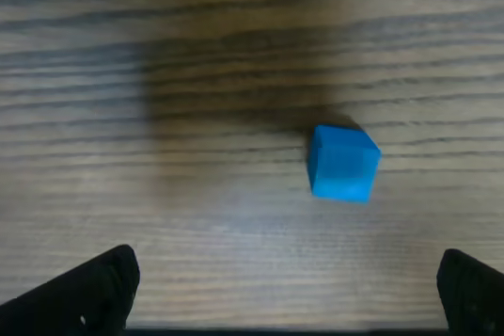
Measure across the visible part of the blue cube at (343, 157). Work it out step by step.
Actual span ~ 3.4 cm
Opposite edges: (338, 200), (347, 128)
Apparent span = sqrt((347 - 338)**2 + (200 - 128)**2) = 73 px
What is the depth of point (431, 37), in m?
0.13
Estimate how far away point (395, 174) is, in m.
0.16
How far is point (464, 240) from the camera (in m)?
0.18
